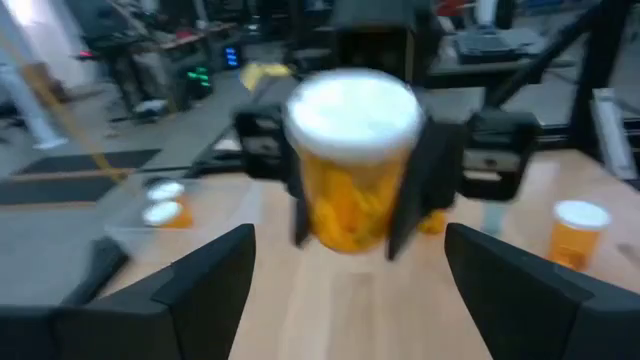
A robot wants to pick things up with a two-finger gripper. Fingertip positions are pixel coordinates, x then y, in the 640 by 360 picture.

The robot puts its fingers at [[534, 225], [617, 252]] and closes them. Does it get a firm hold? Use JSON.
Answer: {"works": true}

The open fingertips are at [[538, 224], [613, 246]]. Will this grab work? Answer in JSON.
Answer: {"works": true}

